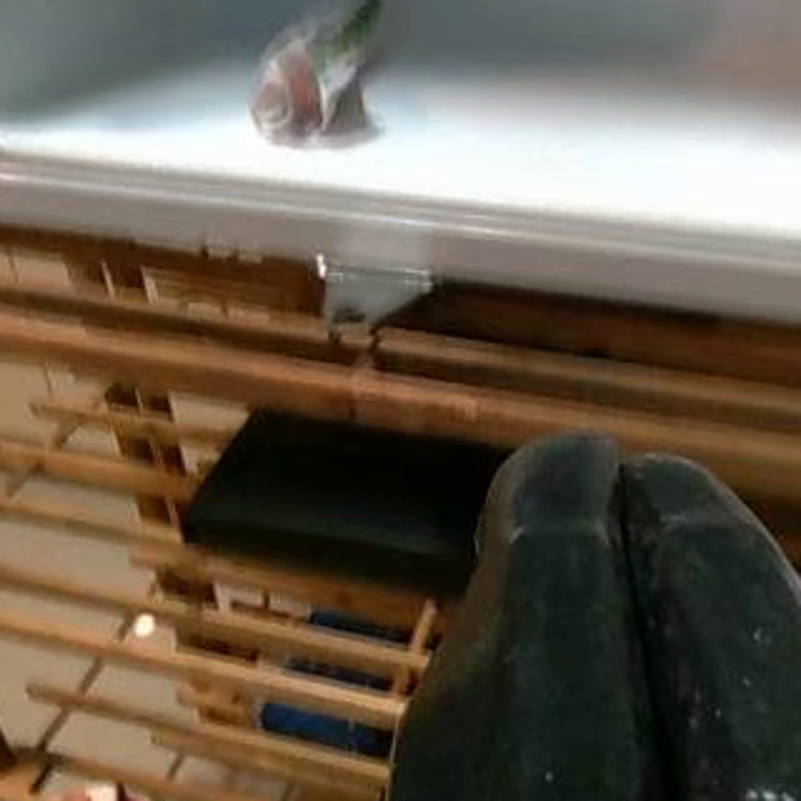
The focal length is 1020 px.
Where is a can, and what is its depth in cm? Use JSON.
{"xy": [314, 63], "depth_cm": 42.3}
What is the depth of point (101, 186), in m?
0.365
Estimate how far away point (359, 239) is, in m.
0.342
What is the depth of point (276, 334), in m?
0.369
